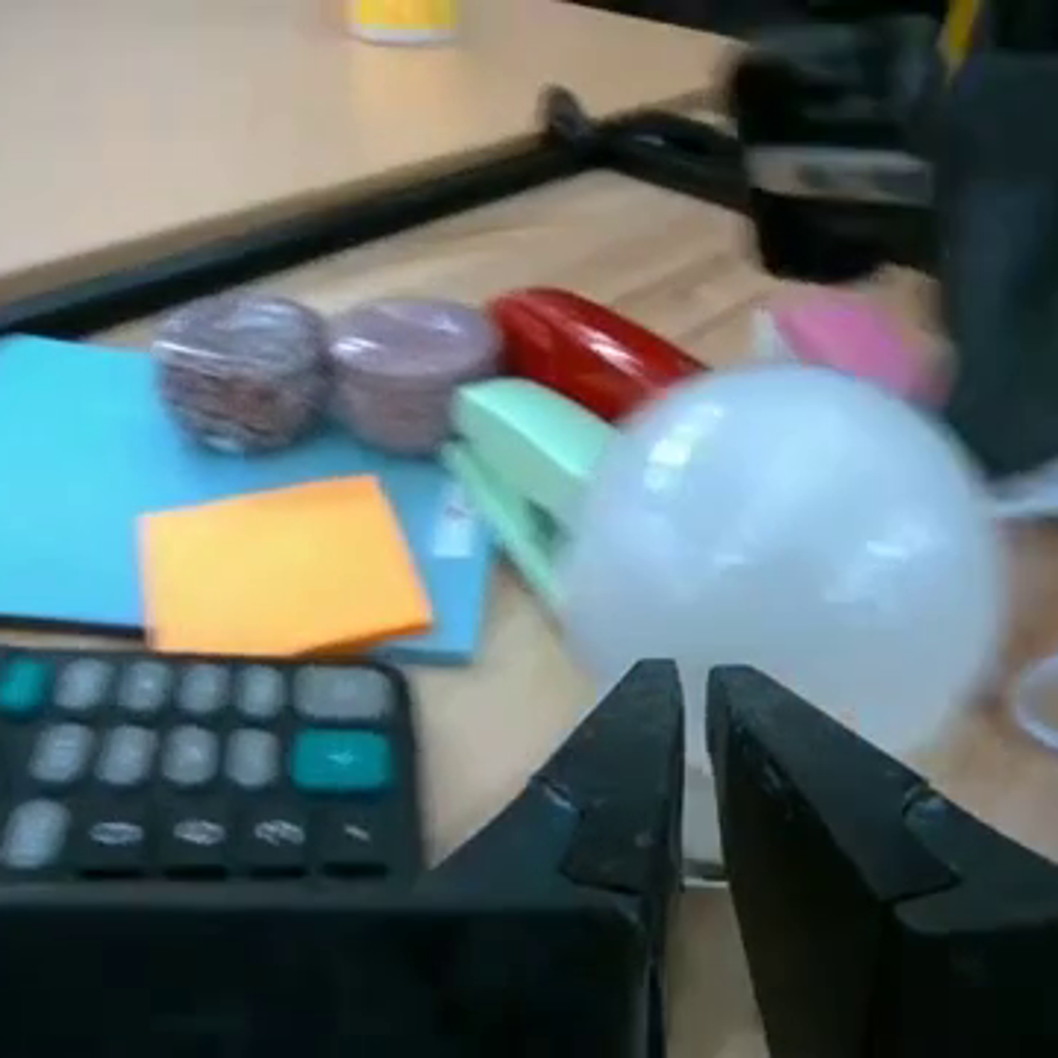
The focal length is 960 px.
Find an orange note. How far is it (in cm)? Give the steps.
Location: (283, 577)
Endpoints: (144, 601), (410, 553)
Size in the image = √((410 − 144)² + (601 − 553)²) = 270 px
Real size ≈ 7.7 cm
Depth = focal length × real size / size in the image = 960 × 7.7 / 270 = 27.4 cm
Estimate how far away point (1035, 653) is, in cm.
30.1
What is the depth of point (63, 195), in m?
0.534
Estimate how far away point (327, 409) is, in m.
0.347
